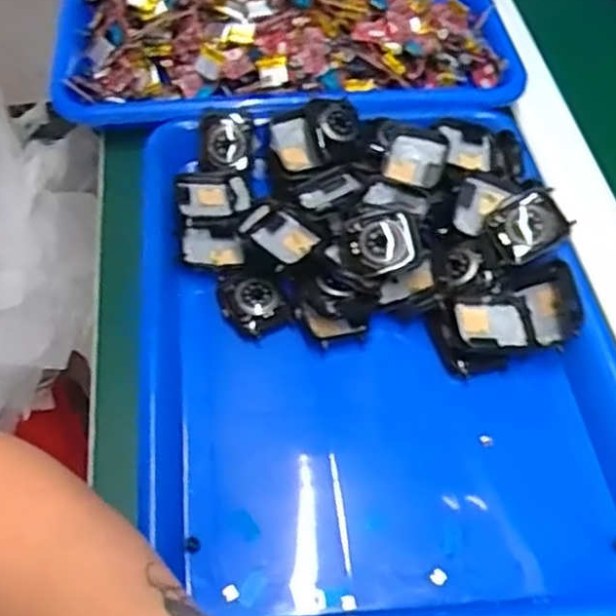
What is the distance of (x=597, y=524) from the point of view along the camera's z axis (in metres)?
0.370

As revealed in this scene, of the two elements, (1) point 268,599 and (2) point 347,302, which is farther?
(2) point 347,302

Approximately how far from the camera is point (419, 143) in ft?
1.534

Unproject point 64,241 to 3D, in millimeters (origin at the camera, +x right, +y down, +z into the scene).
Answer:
(-226, -62, 669)

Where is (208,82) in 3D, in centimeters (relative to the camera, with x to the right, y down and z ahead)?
(-7.1, -16.0, 51.5)

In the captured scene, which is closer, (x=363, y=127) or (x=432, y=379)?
(x=432, y=379)

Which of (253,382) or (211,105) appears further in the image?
(211,105)

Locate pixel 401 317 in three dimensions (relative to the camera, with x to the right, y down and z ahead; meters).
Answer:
(0.053, 0.005, 0.426)

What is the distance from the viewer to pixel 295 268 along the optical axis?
42.9 cm

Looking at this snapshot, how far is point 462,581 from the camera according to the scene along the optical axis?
1.156 feet

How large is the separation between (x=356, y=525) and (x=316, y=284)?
0.134 m

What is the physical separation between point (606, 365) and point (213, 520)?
21.8 centimetres

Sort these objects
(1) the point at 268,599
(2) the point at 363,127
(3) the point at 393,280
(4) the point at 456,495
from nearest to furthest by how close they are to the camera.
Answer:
(1) the point at 268,599, (4) the point at 456,495, (3) the point at 393,280, (2) the point at 363,127

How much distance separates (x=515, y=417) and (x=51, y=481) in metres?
0.238

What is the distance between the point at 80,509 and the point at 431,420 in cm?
19.0

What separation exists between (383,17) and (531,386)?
0.276m

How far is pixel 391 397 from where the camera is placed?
40.7 cm

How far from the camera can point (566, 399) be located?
39.9 centimetres

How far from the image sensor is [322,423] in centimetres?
39.6

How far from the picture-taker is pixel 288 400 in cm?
40.3

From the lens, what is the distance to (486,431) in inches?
15.67

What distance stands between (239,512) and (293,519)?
27mm

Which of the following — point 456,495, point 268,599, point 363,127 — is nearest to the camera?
point 268,599
